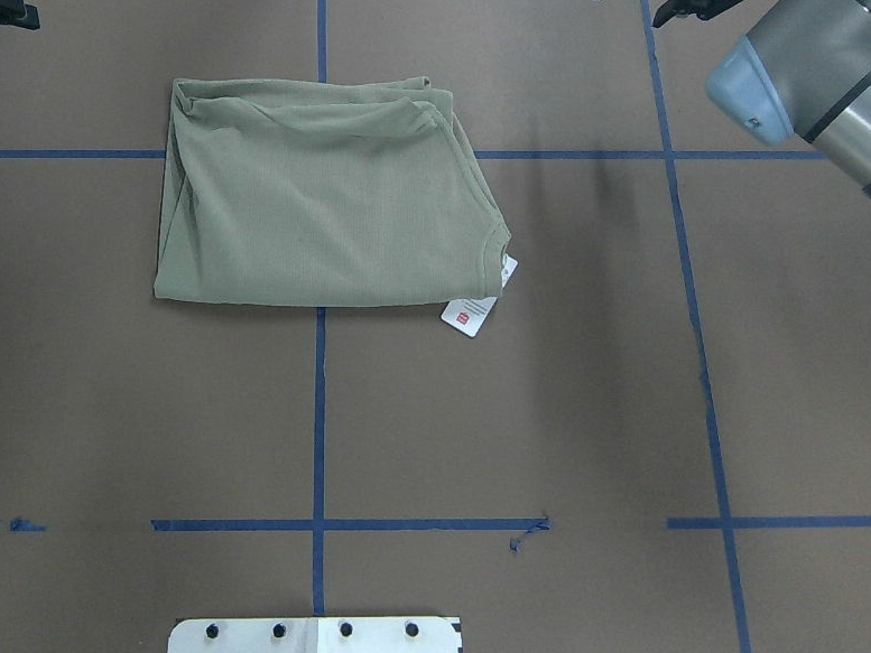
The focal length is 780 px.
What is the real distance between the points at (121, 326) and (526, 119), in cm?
51.5
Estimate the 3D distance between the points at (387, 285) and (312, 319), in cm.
8.7
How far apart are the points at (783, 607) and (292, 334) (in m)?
0.535
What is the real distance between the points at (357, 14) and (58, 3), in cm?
36.9
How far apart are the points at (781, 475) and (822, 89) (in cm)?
42.9
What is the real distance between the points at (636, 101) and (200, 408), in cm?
61.3
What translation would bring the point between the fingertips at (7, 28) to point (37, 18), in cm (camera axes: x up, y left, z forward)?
0.2, -3.9, -2.7
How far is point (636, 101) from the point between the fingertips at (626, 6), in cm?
16.2
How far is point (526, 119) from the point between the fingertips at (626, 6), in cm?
17.1
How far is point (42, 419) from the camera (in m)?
0.790
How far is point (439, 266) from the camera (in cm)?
82.0
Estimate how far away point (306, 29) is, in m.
0.961
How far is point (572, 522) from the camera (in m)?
0.762
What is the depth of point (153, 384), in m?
0.806
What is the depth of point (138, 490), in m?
0.767
